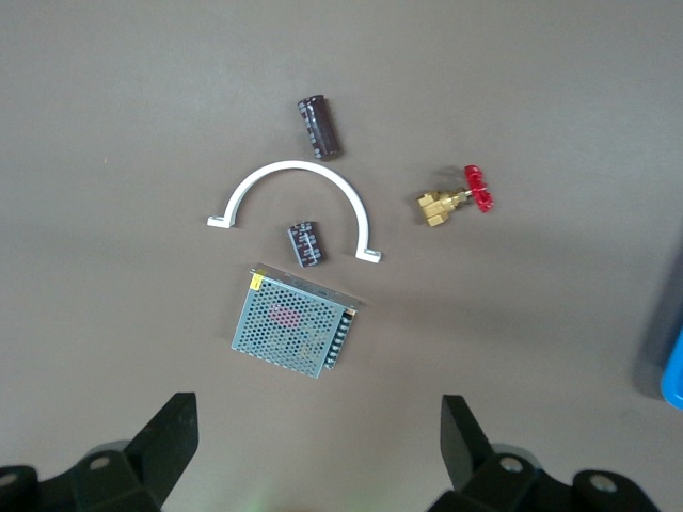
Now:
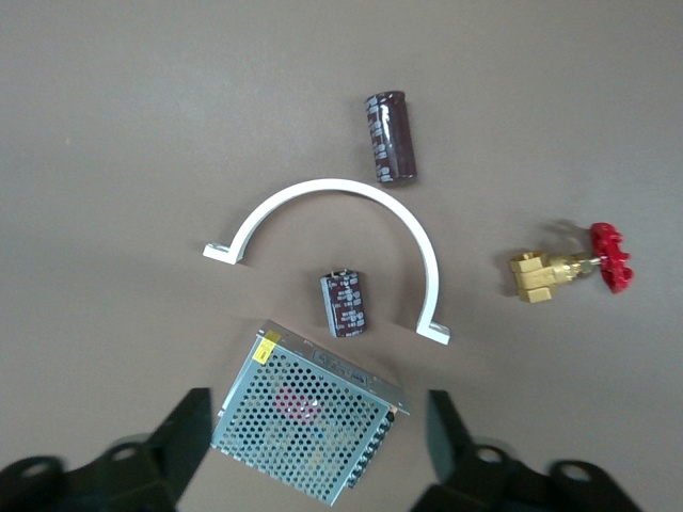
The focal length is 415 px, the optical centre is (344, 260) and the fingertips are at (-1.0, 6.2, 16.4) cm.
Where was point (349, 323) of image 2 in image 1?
[309, 256]
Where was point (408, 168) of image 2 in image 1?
[332, 146]
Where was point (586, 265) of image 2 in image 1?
[462, 196]
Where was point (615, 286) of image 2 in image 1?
[483, 208]
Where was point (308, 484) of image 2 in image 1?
[303, 370]
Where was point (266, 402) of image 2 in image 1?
[263, 315]
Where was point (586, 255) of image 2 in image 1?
[463, 189]
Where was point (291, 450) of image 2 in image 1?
[288, 348]
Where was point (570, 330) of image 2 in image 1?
[463, 242]
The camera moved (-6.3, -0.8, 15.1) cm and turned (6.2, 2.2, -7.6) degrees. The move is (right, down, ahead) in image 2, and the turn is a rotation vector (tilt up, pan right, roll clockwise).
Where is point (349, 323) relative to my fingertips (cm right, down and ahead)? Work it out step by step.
Same point in image 1: (309, 256)
Lens distortion: small
With the camera's turn undone = (309, 256) rotated by (-6.2, -2.2, 7.6) degrees = (291, 295)
Shift in x = 291 − 349 = -58 px
Pixels from centre = 291 − 344 = -53 px
Depth = (focal length × move right − pixels from centre × move ahead) / shift = (415 × (-6.3) − (-53) × 15.1) / (-58) = (-2614.5 − (-800.3)) / (-58) = -1814.2 / (-58) = 31.3 cm
Right of the camera = (x − centre x) × depth / focal length = (349 − 344) × 31.3 / 415 = 0.4 cm
Down from the camera = (y − centre y) × depth / focal length = (323 − 260) × 31.3 / 415 = 4.8 cm
From the fingertips = (right, down, depth) − fingertips = (0.4, 4.8, 31.3) − (-1.0, 6.2, 16.4) = (1.4, -1.4, 14.9) cm
If I closed now, would that point be between the fingertips? no
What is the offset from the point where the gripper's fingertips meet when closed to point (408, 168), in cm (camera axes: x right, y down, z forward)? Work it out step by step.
Same point in image 1: (332, 146)
Lens distortion: small
With the camera's turn undone = (332, 146) rotated by (-6.2, -2.2, 7.6) degrees = (328, 191)
Shift in x = 328 − 408 = -80 px
Pixels from centre = 328 − 344 = -16 px
Depth = (focal length × move right − pixels from centre × move ahead) / shift = (415 × (-6.3) − (-16) × 15.1) / (-80) = (-2614.5 − (-241.6)) / (-80) = -2372.9 / (-80) = 29.7 cm
Right of the camera = (x − centre x) × depth / focal length = (408 − 344) × 29.7 / 415 = 4.6 cm
Down from the camera = (y − centre y) × depth / focal length = (168 − 260) × 29.7 / 415 = -6.6 cm
From the fingertips = (right, down, depth) − fingertips = (4.6, -6.6, 29.7) − (-1.0, 6.2, 16.4) = (5.6, -12.8, 13.3) cm
If I closed now, would that point be between the fingertips? no
